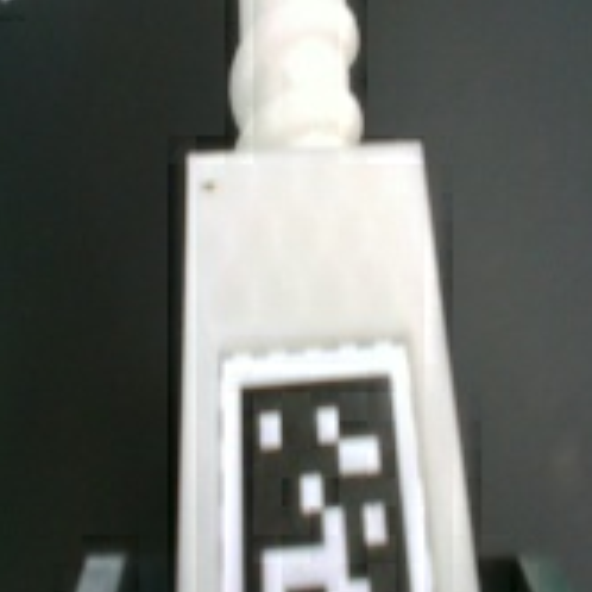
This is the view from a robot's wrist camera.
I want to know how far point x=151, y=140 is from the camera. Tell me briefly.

I'd say 18.2 cm.

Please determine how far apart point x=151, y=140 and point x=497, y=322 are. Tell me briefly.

Best guess: 11.3 cm.

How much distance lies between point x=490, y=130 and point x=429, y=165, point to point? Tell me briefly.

About 2.3 cm.

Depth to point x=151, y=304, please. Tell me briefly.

It's about 16.8 cm away.

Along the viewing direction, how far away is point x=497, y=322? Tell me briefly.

About 17.1 cm from the camera.

